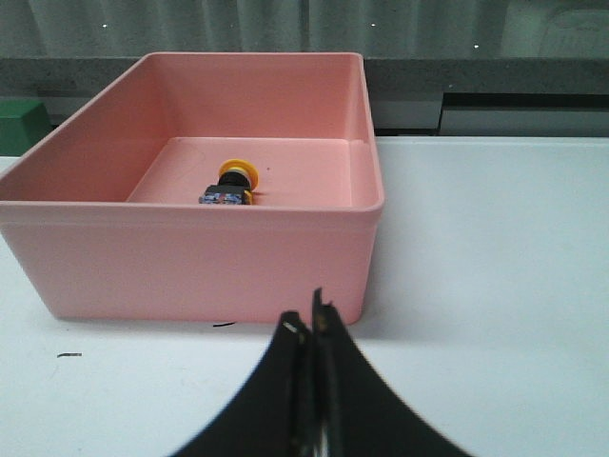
Give the pixel coordinates of a button. Not visible? Then just say 'none'. (229, 186)
Report the depth value at pixel (320, 332). Give it in centimeters. Leave out the unit. 9.9
